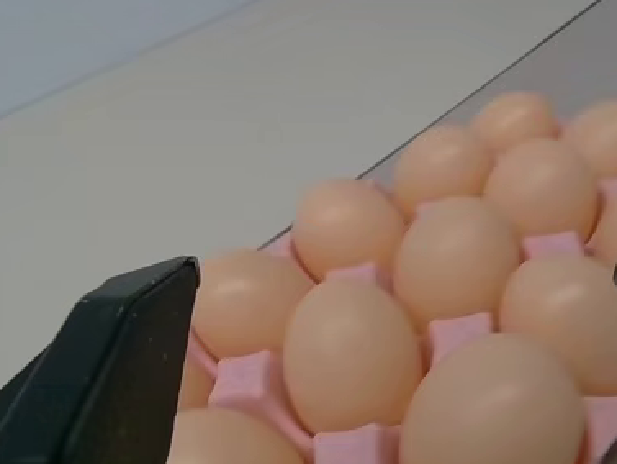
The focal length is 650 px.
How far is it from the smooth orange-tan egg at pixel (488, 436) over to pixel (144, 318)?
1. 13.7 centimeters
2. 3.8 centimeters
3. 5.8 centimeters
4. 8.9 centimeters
4.
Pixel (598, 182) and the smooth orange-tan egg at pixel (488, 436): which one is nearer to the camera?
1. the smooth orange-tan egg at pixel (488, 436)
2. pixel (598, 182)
1.
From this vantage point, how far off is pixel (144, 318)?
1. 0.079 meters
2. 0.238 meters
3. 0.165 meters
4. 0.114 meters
1.
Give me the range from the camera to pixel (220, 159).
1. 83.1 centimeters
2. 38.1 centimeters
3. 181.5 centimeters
2.
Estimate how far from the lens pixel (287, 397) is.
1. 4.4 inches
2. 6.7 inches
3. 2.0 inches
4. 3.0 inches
2.
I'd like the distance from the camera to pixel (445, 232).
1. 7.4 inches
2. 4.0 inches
1.
